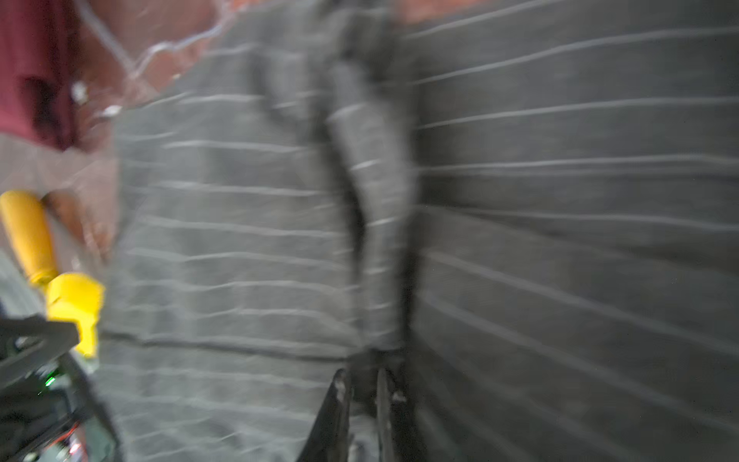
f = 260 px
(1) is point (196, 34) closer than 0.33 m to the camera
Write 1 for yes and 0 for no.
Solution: 1
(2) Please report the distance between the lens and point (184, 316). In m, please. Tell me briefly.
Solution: Measured from the camera, point (184, 316) is 0.114 m away.
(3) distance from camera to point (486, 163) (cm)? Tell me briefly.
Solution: The estimated depth of point (486, 163) from the camera is 7.8 cm.
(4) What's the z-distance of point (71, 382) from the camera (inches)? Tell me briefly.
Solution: The range from the camera to point (71, 382) is 10.1 in.
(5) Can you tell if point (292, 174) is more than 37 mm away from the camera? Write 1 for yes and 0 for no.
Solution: 1
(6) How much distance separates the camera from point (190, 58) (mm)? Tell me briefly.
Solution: The camera sees point (190, 58) at a depth of 141 mm.
